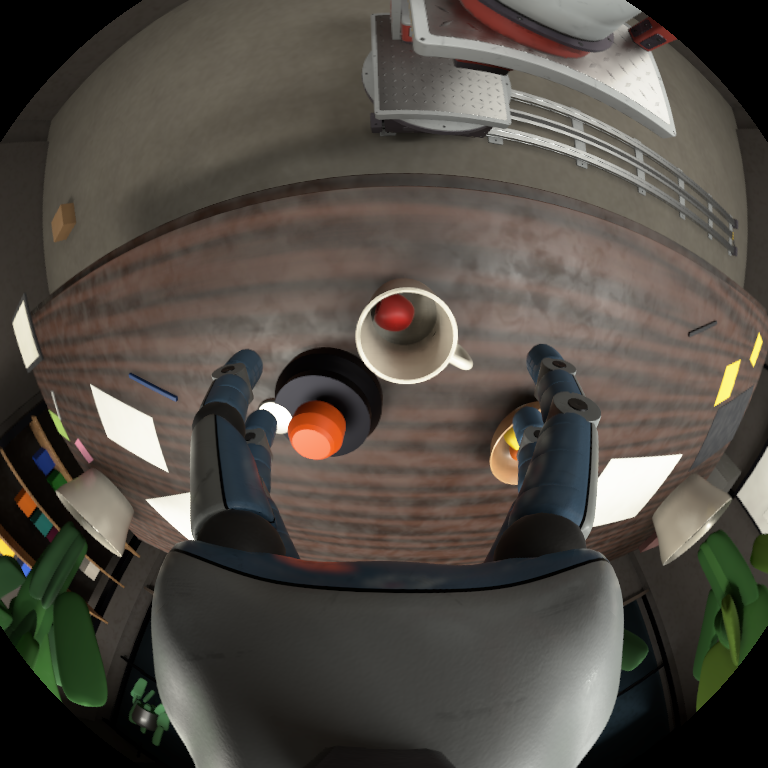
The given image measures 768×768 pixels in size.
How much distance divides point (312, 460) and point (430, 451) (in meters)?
0.198

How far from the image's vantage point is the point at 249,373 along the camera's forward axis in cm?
11.3

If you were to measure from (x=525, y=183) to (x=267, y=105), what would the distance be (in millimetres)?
1102

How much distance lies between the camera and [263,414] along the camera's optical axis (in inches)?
5.48

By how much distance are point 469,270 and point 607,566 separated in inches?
12.46

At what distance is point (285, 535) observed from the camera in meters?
0.080

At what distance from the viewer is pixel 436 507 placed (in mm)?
492

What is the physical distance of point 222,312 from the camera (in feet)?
1.058

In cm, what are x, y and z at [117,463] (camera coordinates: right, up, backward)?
(-83.3, -24.9, -53.7)

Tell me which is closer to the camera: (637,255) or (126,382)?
(637,255)

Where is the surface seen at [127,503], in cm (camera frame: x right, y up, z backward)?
(-98.8, -46.0, -64.7)

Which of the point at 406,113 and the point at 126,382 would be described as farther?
the point at 406,113

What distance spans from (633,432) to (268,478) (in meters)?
0.646

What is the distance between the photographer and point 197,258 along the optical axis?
0.285 metres

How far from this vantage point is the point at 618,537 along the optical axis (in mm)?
639

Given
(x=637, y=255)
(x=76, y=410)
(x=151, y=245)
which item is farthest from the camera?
(x=76, y=410)

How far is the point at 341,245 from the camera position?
0.927 ft

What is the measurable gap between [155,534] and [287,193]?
1.347m

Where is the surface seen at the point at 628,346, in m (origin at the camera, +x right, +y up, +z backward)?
(0.397, 0.061, -0.315)

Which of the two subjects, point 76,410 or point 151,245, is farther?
point 76,410

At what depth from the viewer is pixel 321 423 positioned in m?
0.284

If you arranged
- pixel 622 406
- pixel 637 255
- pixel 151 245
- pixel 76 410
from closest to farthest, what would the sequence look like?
pixel 637 255 → pixel 151 245 → pixel 622 406 → pixel 76 410

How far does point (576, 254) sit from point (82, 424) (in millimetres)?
1265
